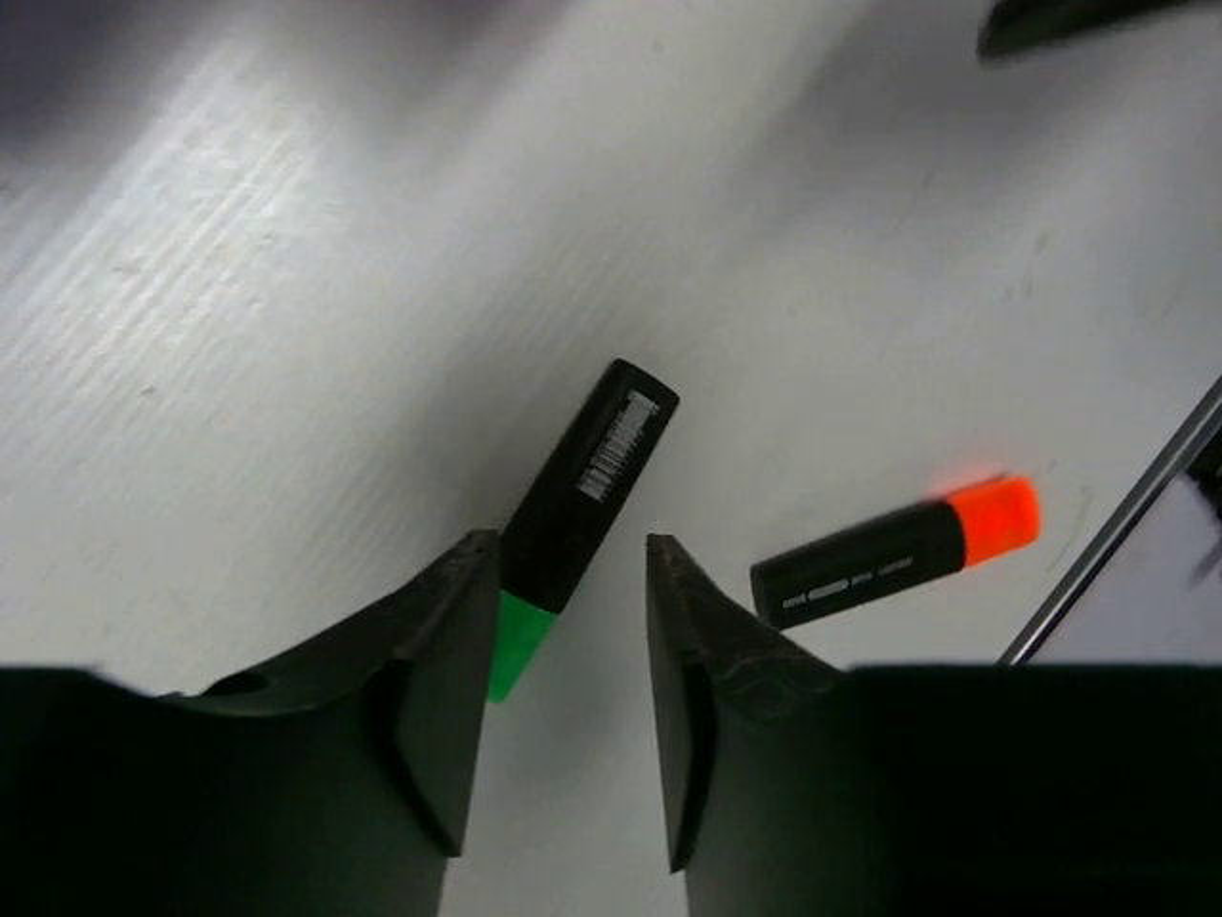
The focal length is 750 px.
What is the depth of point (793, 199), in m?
0.225
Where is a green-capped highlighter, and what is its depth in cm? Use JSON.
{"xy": [569, 507], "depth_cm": 21.2}
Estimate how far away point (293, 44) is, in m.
0.179
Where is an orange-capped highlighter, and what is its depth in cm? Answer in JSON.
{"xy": [923, 543], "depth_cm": 25.1}
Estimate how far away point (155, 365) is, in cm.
18.6
